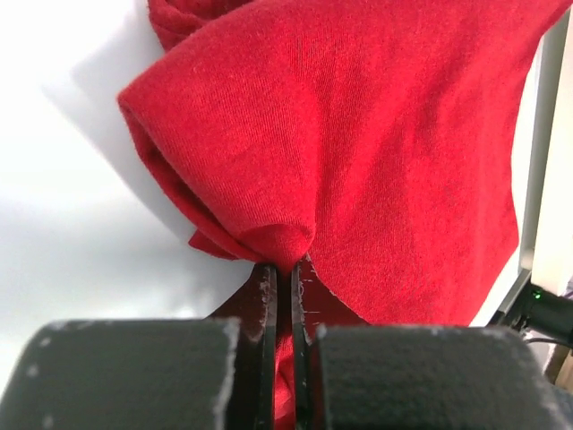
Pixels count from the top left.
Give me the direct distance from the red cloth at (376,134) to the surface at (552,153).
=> 329 mm
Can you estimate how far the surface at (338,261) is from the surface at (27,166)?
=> 123 mm
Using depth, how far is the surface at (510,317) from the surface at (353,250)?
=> 461 mm
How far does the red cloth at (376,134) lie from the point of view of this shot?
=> 162 mm
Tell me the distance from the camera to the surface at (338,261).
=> 165 mm
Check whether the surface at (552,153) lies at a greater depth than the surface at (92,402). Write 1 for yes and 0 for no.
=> 1
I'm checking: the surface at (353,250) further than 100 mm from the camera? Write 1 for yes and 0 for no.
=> 1
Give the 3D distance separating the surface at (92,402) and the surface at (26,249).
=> 89 mm
